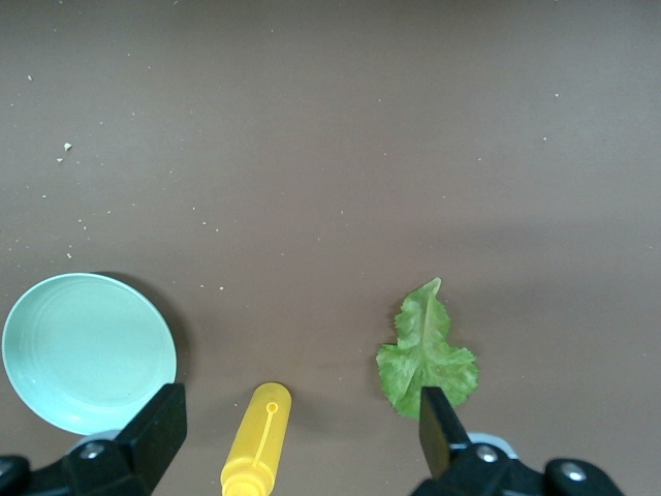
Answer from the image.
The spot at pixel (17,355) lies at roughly 459 mm from the camera.
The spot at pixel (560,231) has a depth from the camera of 447 mm.
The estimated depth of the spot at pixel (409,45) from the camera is 415 mm.
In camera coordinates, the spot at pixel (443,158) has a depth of 434 mm.
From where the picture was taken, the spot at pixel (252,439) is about 370 mm away.
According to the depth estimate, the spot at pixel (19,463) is 105 mm from the camera.
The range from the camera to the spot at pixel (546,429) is 489 mm.
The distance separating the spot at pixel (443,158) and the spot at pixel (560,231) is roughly 158 mm.
